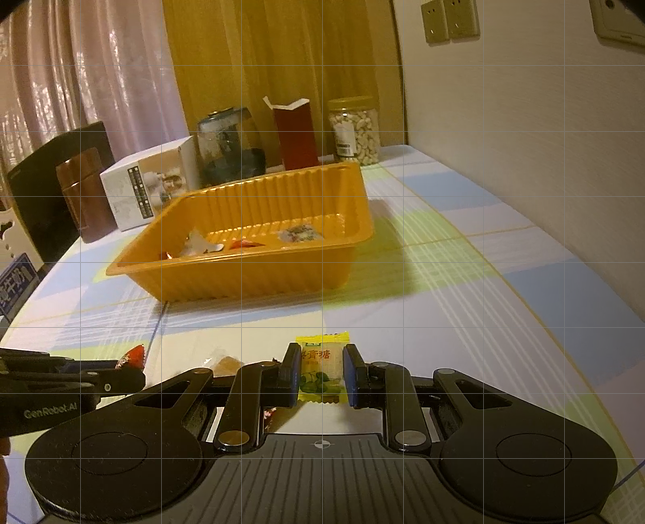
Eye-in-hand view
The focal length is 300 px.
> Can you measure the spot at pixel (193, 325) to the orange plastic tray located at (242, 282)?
Close to 0.067 m.
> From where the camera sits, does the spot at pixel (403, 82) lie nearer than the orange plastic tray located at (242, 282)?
no
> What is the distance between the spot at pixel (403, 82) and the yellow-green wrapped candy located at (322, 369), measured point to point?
Roughly 0.717 m in a straight line.
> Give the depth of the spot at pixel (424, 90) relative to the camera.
The depth is 0.518 m.
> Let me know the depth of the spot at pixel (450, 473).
It's 0.044 m away.
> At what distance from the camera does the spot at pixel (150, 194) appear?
It's about 0.505 m away.
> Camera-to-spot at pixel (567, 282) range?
It's roughly 0.233 m from the lens.
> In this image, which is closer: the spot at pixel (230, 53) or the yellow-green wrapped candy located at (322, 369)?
The yellow-green wrapped candy located at (322, 369) is closest.
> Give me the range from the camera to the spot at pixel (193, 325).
Looks like 0.276 m.
